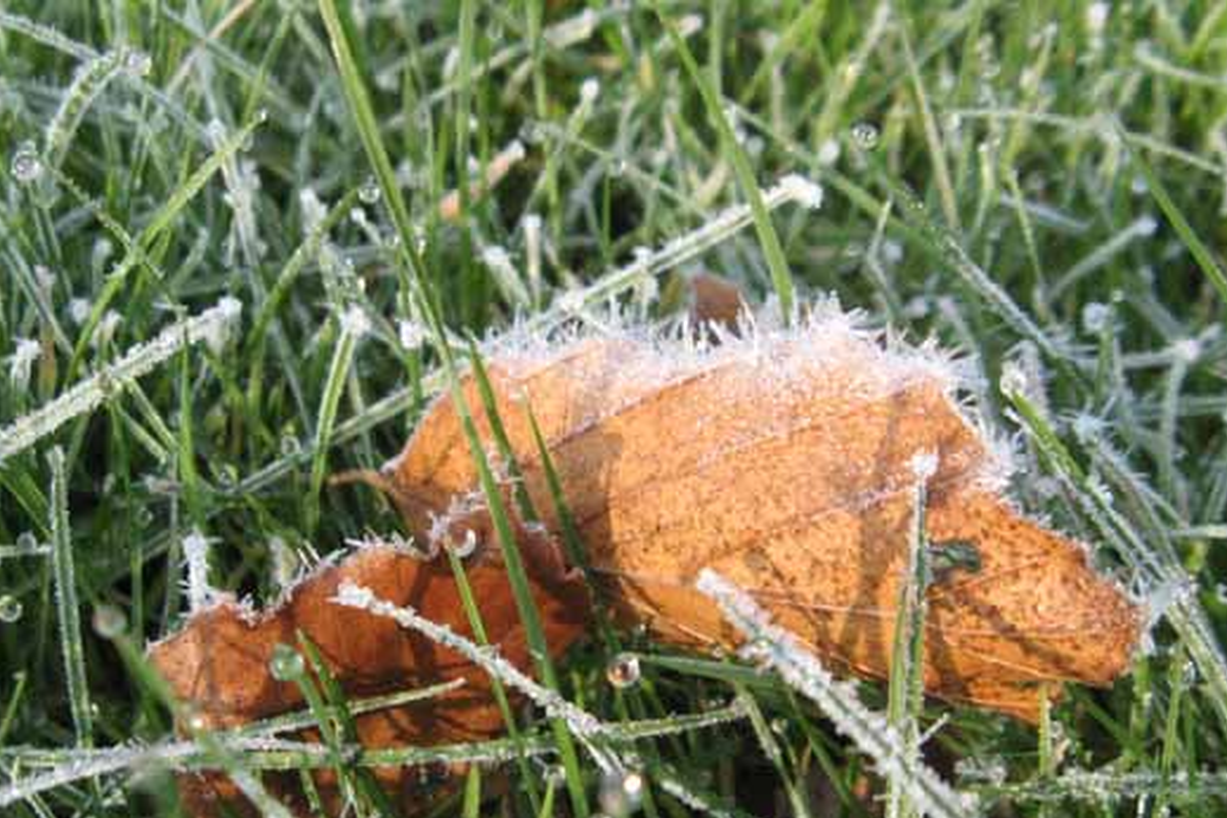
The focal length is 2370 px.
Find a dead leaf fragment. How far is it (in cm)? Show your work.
Position in the image: (788, 500)
Edge pixels: (440, 400), (1135, 620)
Apparent size = √((1135 - 440)² + (620 - 400)²) = 729 px
Physical size ≈ 5.6 cm
Distance = focal length × physical size / apparent size = 2370 × 5.6 / 729 = 18.2 cm
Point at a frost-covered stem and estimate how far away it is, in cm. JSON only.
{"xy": [1223, 700], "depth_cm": 17.7}
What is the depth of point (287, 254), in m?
0.225
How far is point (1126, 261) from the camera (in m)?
0.235
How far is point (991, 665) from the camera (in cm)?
18.3
